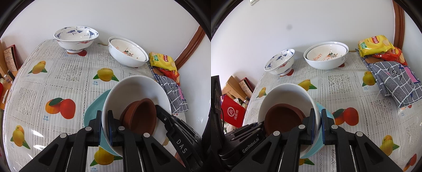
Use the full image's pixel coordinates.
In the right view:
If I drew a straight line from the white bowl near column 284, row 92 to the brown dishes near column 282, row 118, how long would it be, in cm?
4.7cm
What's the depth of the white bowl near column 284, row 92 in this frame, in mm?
138mm
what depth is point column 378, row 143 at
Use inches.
5.2in
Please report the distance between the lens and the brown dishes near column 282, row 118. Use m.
0.120m
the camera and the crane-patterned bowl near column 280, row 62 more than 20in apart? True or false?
False
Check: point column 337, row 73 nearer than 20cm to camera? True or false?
False
